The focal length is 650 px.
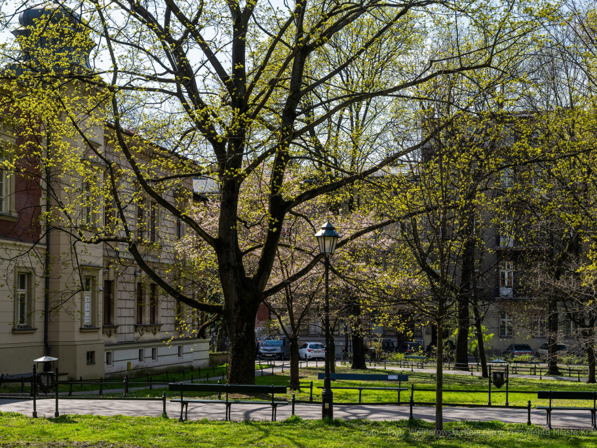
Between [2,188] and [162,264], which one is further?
[162,264]

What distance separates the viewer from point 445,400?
19485 mm

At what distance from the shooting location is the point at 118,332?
30.6m

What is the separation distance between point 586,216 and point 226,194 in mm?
8900

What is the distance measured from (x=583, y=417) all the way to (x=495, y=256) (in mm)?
35323

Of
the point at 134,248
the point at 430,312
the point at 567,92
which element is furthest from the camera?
the point at 567,92

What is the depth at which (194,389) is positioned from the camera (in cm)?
1444

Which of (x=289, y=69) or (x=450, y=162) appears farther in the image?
(x=289, y=69)

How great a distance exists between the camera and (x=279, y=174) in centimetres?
1651

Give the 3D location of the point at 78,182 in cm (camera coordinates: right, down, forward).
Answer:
(-883, -166, 2597)

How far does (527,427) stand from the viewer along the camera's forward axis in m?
13.5

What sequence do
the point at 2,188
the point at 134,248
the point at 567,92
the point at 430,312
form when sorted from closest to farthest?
the point at 430,312 → the point at 134,248 → the point at 2,188 → the point at 567,92

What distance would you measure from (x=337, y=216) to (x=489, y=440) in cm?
1363

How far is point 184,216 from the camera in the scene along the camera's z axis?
53.0 feet

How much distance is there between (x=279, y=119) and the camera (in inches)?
678

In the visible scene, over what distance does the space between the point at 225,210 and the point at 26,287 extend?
37.8 ft

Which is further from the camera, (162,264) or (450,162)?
(162,264)

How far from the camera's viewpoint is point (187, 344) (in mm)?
37321

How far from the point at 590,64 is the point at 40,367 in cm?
2108

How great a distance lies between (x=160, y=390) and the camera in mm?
21848

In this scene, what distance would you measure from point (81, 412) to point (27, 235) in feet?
37.1

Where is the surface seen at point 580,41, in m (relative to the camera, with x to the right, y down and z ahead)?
(7.70, -4.98, 17.54)

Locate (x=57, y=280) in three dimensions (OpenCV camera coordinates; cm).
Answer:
(-960, 225, 2585)
